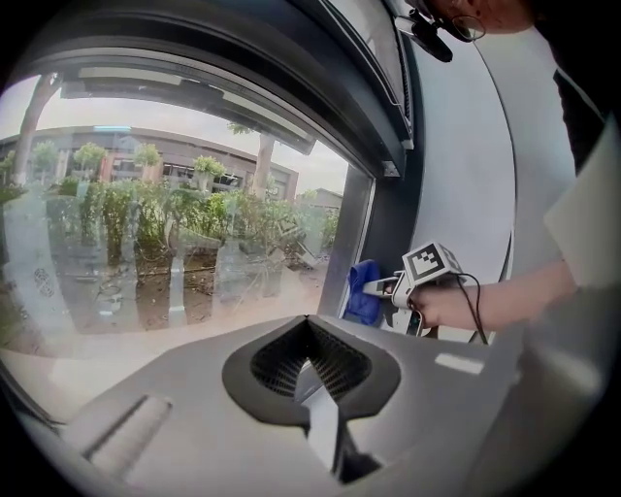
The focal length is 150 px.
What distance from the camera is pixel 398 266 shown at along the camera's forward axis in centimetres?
34.3

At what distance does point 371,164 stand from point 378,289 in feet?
0.891

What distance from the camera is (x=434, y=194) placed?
29.3 centimetres

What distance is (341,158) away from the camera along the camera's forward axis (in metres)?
0.285

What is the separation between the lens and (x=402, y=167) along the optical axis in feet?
0.952

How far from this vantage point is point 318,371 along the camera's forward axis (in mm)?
88

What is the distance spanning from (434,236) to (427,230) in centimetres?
2.3

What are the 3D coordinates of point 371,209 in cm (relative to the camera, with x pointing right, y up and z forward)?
(17.1, 10.3, 37.5)

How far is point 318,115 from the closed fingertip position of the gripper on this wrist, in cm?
24.0

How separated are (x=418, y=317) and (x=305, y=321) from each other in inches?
7.59

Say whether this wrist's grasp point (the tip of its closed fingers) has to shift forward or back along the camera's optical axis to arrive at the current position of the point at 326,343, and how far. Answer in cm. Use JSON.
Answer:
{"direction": "back", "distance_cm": 3.0}

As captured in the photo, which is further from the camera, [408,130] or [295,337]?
[408,130]

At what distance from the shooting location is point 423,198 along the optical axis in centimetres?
31.2

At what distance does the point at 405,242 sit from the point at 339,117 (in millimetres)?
310

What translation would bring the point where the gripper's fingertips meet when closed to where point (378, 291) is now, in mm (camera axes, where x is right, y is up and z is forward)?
(125, -31, 145)

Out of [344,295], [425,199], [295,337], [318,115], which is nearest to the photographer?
[295,337]

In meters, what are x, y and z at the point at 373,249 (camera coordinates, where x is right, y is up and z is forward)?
(0.177, -0.008, 0.382)

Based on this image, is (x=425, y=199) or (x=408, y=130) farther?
(x=425, y=199)

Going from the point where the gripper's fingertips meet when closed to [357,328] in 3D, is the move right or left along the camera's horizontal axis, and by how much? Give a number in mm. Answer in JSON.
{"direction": "right", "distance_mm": 23}

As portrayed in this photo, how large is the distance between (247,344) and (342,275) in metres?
0.396

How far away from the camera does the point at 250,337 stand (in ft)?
0.234

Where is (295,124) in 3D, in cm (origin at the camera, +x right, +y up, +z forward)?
(-2.0, 19.1, 18.9)

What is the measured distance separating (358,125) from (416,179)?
229 millimetres

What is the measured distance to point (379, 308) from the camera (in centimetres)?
27.3

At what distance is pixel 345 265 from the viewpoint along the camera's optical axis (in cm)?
42.8

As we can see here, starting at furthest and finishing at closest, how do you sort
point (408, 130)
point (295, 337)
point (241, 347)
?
point (408, 130) > point (295, 337) > point (241, 347)

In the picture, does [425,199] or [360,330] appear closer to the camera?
[360,330]
